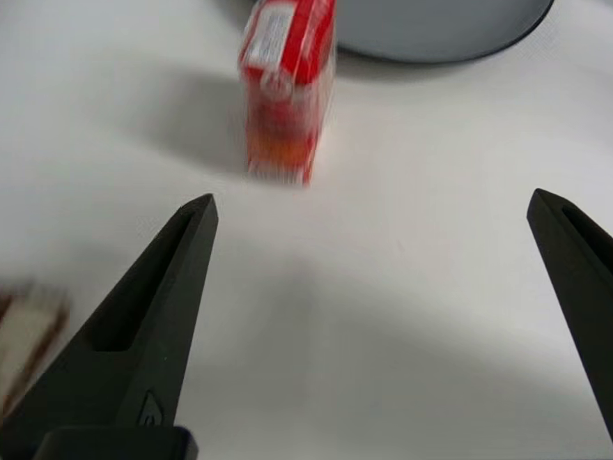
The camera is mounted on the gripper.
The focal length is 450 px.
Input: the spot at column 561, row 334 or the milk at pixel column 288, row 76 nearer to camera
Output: The milk at pixel column 288, row 76.
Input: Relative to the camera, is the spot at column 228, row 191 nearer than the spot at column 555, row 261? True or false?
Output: False.
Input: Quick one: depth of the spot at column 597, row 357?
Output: 3.5 inches.
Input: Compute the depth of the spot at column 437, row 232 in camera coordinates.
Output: 9.4 inches.
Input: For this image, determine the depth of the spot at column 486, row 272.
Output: 9.1 inches.
